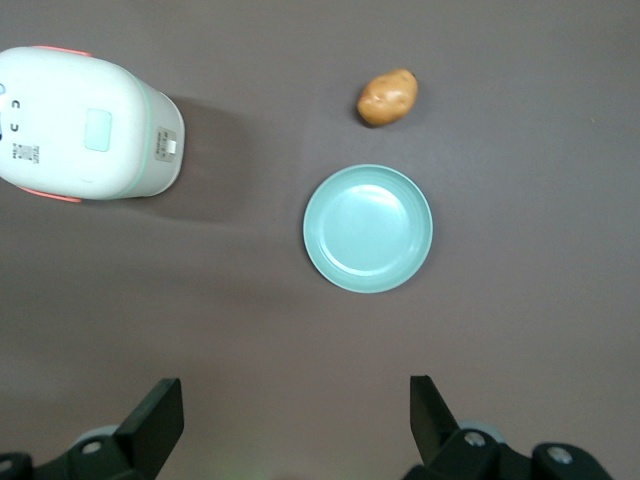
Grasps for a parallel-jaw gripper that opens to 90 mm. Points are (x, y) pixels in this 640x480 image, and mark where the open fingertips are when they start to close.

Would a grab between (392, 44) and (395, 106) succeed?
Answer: No

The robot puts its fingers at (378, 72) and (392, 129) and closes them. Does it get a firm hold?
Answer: Yes

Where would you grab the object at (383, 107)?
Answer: [[376, 72], [396, 127]]

